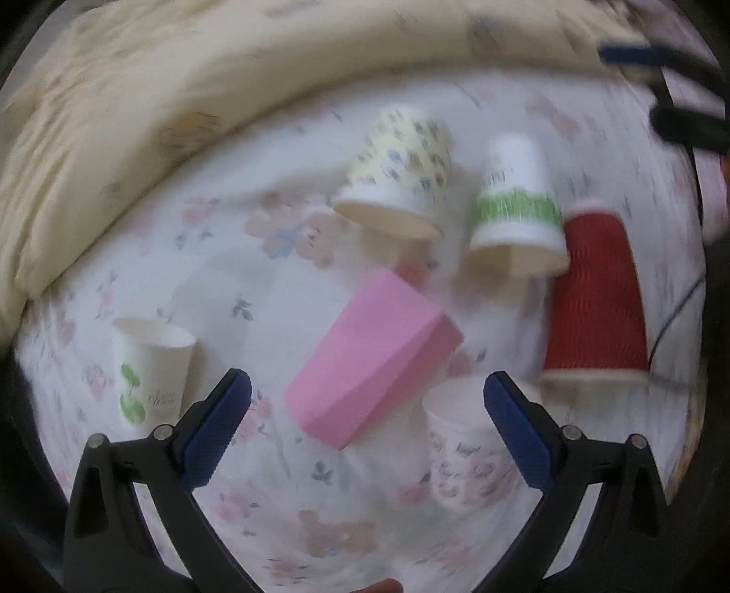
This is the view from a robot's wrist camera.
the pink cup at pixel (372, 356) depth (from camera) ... 0.134 metres.
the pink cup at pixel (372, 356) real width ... 0.056 metres.
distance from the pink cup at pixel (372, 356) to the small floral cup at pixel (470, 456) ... 0.074 metres.
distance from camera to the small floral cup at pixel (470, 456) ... 0.119 metres.
